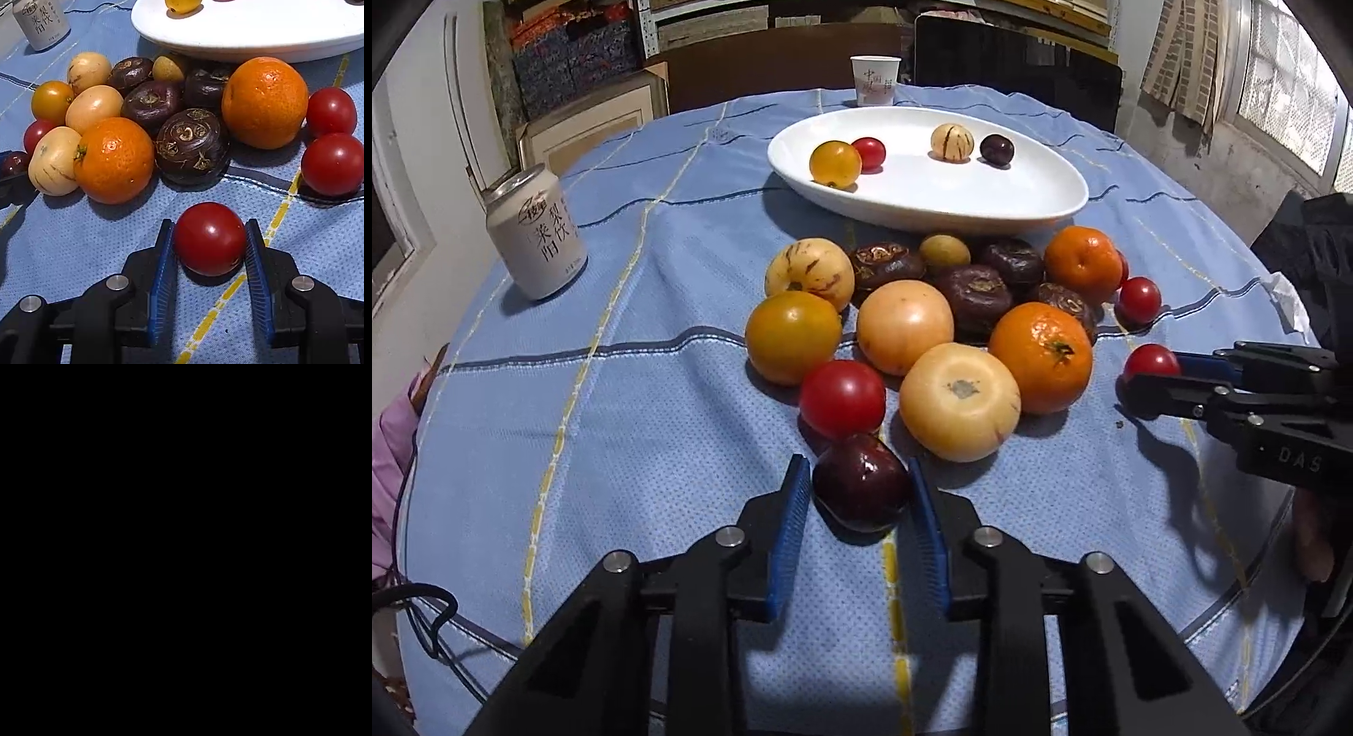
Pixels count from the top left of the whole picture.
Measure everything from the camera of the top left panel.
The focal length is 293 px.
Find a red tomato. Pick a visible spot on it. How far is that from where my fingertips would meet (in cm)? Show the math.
Where the fingertips would meet: at (212, 235), depth ≈ 12.9 cm
Red tomato: at (209, 237), depth ≈ 10.8 cm
Forward = object depth - fingertip depth = 10.8 - 12.9 = -2.1 cm
Right of the fingertips ≈ -0.1 cm
Down from the fingertips ≈ -0.5 cm
Distance = sqrt(forward^2 + right^2 + down^2) = sqrt((-2.1)^2 + (-0.1)^2 + (-0.5)^2) = 2.2 cm
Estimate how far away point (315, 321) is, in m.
0.063
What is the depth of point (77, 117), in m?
0.179
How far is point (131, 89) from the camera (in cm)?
20.3
